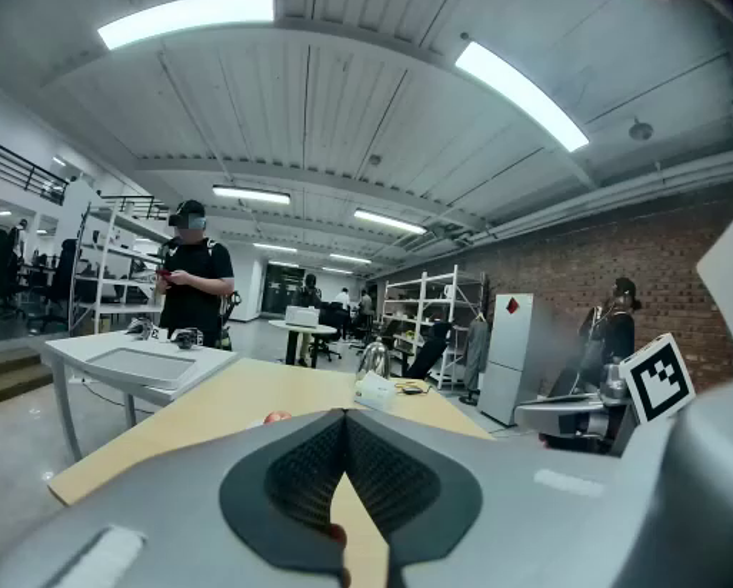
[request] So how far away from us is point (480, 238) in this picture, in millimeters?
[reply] Approximately 3301 millimeters.
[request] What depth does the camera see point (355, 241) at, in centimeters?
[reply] Approximately 523.4 centimeters.
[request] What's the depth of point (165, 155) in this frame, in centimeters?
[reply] Approximately 200.6 centimeters.
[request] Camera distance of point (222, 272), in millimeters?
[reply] Approximately 1153 millimeters.
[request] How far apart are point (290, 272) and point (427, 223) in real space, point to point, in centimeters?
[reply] Approximately 365.4 centimeters.
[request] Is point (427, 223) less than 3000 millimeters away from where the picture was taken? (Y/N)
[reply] N.
